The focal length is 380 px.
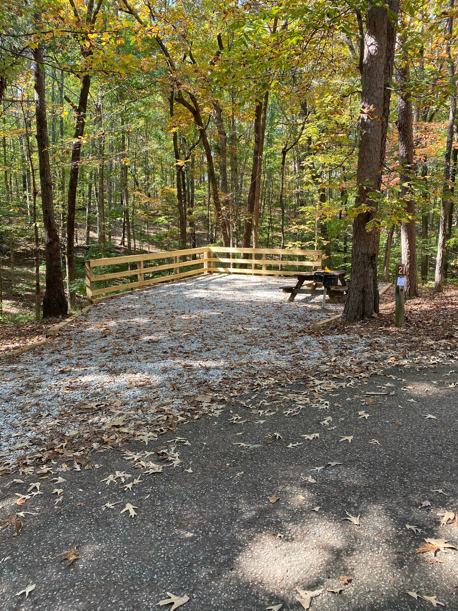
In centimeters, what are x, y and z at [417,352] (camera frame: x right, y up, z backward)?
(257, -64, -522)

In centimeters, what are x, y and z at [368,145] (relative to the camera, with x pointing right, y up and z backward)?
(222, 255, -609)

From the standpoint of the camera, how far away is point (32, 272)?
61.6 feet

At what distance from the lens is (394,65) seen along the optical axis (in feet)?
24.8

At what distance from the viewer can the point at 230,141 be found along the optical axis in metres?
20.7

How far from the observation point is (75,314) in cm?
863

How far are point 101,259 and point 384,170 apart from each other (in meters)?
6.33

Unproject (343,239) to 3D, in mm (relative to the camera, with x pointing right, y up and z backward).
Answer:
(7111, 4102, -23641)

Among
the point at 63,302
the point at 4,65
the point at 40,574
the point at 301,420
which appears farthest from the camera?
the point at 63,302

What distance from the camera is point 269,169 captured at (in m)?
25.4

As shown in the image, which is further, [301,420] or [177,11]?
[177,11]

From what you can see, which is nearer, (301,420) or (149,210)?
(301,420)

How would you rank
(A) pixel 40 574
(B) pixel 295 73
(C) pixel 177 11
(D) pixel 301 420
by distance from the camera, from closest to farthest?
(A) pixel 40 574 < (D) pixel 301 420 < (B) pixel 295 73 < (C) pixel 177 11

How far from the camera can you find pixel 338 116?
11492mm

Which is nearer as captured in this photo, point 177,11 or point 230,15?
point 230,15

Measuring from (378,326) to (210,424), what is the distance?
378 centimetres

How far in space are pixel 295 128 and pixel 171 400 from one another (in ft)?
64.0

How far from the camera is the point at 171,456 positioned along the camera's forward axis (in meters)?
3.28

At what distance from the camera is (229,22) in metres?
8.52

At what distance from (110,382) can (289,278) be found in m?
10.9

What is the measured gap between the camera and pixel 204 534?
239 centimetres

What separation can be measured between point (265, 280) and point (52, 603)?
38.6 feet

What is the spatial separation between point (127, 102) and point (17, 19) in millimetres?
5246
